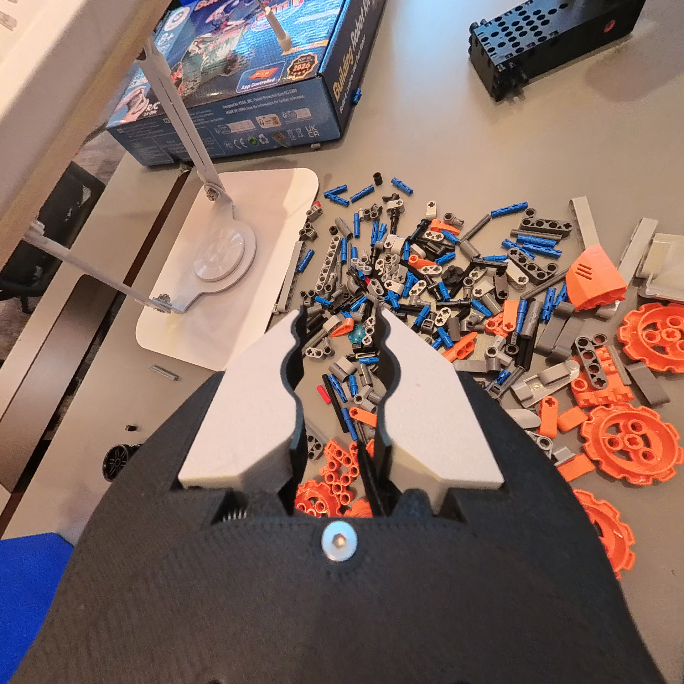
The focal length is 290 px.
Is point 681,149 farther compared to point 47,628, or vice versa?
point 681,149

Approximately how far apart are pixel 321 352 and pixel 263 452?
0.16 m

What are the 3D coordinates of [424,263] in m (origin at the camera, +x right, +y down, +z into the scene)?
(0.064, -0.061, 0.223)

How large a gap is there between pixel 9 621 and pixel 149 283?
28.9cm

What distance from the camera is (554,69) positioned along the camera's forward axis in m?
0.24

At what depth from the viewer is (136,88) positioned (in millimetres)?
372

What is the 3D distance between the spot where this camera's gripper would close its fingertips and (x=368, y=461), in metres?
0.10

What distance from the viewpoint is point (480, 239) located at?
21.9 cm

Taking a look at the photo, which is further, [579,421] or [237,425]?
[579,421]

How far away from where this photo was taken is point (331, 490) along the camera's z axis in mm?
193

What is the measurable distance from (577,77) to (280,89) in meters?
0.25

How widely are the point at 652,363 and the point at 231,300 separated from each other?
30.9 cm

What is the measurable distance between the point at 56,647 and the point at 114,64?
243 millimetres

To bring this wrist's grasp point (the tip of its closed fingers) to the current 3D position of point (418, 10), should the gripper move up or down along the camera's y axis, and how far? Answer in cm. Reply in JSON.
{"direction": "up", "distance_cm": 35.8}

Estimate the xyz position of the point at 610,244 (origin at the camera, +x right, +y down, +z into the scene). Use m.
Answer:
(0.176, -0.064, 0.188)

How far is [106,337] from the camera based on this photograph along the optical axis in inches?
13.12

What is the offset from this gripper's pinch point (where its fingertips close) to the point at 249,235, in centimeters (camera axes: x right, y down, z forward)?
(-9.5, -9.4, 14.2)

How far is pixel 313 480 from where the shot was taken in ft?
0.65

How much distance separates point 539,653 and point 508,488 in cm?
2.7

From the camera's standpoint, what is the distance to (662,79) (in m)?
0.21

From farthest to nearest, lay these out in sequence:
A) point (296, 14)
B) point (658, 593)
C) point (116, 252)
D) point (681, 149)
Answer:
point (116, 252) > point (296, 14) > point (681, 149) > point (658, 593)

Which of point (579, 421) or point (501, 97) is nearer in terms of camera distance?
point (579, 421)

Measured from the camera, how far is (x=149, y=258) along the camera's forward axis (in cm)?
35.2

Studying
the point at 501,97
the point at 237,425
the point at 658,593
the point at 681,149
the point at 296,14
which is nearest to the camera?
the point at 237,425

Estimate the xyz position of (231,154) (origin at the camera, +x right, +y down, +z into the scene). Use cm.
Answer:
(-13.6, -23.0, 35.2)

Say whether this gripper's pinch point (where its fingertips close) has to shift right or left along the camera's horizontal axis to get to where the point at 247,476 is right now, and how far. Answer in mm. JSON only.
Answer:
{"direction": "left", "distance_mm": 21}

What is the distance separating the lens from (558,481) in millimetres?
62
